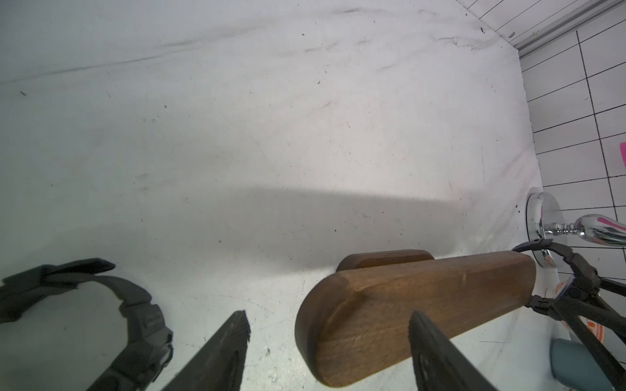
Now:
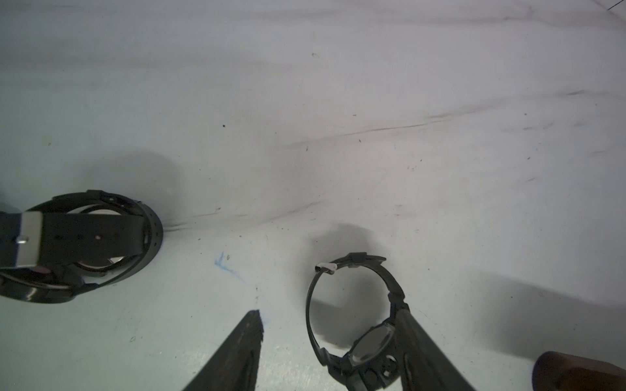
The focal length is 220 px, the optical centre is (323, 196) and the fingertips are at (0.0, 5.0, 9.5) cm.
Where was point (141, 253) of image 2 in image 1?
out of view
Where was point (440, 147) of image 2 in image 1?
[193, 84]
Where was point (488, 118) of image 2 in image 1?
[257, 42]
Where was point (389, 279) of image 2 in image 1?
[125, 288]
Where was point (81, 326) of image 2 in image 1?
out of view
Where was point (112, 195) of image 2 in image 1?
out of view
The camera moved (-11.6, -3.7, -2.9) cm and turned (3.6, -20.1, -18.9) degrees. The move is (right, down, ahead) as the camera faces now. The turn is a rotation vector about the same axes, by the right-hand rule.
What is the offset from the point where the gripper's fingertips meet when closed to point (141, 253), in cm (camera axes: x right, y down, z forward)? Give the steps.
Match in image 1: out of view, so can't triangulate
Estimated depth ≈ 13.2 cm
Right of the camera ≈ -11.0 cm
Down from the camera ≈ 3.2 cm
From the fingertips = (right, down, depth) - fingertips = (-11.0, 3.2, 13.2) - (0.0, 5.0, 9.5) = (-11.0, -1.8, 3.7) cm
Is that point where the fingertips would close? no
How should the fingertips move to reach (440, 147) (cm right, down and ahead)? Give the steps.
Match in image 1: (193, 84)
Lens distortion: small
Without the rotation = (193, 84) rotated by (-3.6, 20.1, 18.9) degrees = (317, 91)
Disparity in x = 317 - 440 = -123 px
Pixels from centre = 317 - 323 = -6 px
Depth = (focal length * move right - pixels from centre * move ahead) / disparity = (220 * (-11.6) - (-6) * (-2.9)) / (-123) = (-2552 - 17.4) / (-123) = -2569.4 / (-123) = 20.9 cm
Right of the camera ≈ 11.1 cm
Down from the camera ≈ -4.4 cm
From the fingertips = (right, down, depth) - fingertips = (11.1, -4.4, 20.9) - (0.0, 5.0, 9.5) = (11.1, -9.4, 11.4) cm
Is that point where the fingertips would close? no
